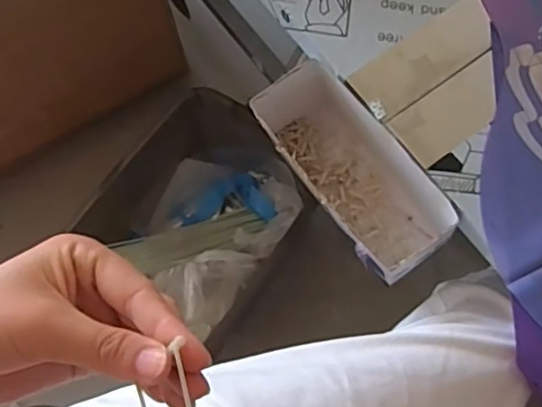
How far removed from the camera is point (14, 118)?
0.89 meters

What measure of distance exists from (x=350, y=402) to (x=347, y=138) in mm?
328

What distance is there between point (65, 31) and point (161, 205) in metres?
0.30

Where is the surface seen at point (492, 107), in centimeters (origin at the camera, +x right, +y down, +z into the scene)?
(20.4, -8.8, 54.1)

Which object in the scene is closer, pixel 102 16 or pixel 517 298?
pixel 517 298

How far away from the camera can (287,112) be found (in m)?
0.66

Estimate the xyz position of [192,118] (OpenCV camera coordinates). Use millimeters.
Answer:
(-116, -126, 905)

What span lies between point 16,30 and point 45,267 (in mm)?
631

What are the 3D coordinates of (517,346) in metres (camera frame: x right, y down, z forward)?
(0.203, 0.118, 0.476)

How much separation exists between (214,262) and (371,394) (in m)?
0.47

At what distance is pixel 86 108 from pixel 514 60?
63.3cm

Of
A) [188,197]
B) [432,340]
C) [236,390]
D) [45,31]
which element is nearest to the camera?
[236,390]

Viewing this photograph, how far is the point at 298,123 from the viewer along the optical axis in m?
0.67

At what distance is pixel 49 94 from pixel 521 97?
652mm

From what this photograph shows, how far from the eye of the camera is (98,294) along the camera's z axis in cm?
27.0

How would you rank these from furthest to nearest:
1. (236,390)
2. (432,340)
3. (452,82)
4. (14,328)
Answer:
(452,82)
(432,340)
(236,390)
(14,328)

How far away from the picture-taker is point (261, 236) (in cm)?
88.9

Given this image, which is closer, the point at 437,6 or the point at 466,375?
the point at 466,375

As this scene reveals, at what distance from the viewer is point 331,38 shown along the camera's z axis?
0.58 metres

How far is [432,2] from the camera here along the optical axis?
586mm

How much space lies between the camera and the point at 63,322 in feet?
0.80

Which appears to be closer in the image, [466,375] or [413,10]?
[466,375]

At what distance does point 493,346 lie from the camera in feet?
1.58
